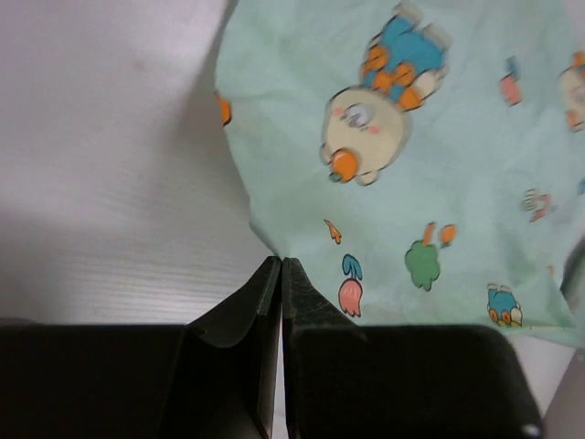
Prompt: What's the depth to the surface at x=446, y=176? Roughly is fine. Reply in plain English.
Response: I'd say 282 mm.

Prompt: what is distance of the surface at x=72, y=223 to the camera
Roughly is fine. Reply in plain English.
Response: I'd say 177 mm.

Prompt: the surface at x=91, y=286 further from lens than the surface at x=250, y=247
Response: no

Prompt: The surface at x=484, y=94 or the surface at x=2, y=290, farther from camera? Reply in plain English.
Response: That's the surface at x=484, y=94.

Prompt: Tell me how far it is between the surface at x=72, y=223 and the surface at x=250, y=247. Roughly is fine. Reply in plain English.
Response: About 101 mm, straight-line.

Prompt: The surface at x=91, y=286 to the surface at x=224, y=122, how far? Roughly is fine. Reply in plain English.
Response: Close to 114 mm.

